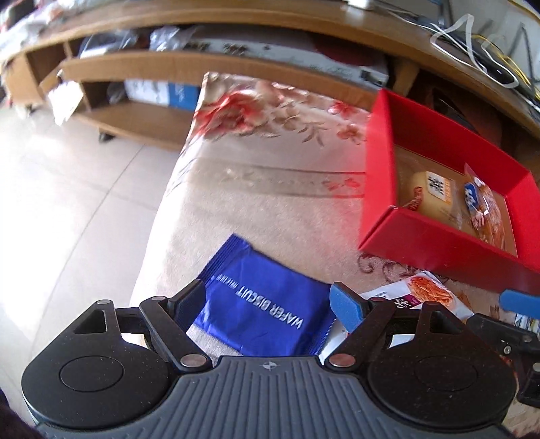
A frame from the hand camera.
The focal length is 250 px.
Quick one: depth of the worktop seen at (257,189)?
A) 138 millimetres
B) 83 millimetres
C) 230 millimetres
C) 230 millimetres
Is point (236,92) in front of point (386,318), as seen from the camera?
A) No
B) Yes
A) No
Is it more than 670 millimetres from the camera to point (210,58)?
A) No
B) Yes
A) No
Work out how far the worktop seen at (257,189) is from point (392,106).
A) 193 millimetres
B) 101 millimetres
A) 193 millimetres
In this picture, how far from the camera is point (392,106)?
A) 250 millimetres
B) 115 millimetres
A) 250 millimetres
